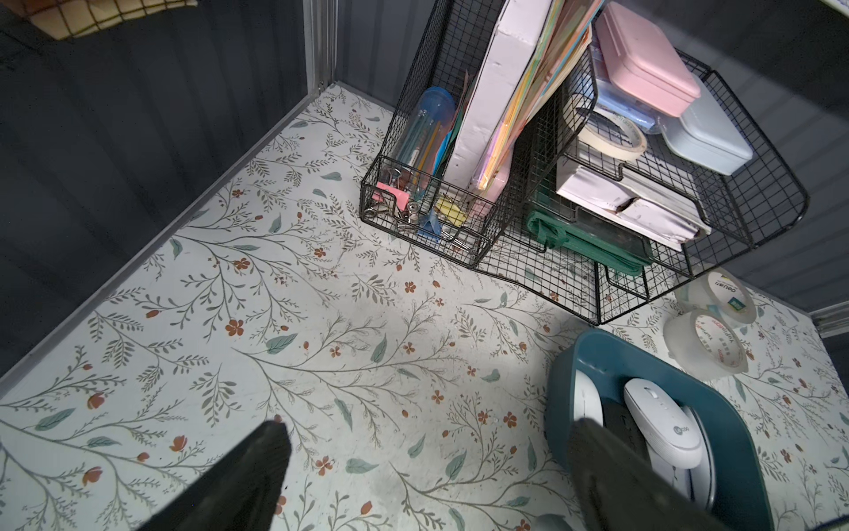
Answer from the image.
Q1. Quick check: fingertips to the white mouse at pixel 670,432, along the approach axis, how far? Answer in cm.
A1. Around 16.3 cm.

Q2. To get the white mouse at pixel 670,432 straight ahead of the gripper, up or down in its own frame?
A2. Down.

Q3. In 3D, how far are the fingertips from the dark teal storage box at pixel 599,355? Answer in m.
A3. Around 0.396 m.

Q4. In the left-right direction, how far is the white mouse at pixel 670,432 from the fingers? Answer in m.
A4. 0.287 m to the right.

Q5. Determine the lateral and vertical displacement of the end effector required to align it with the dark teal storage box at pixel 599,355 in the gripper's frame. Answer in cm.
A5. 24.0 cm to the right, then 19.6 cm down.

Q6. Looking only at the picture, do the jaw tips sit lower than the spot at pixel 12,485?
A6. No.

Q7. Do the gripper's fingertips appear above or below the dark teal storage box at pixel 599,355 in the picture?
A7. Below.

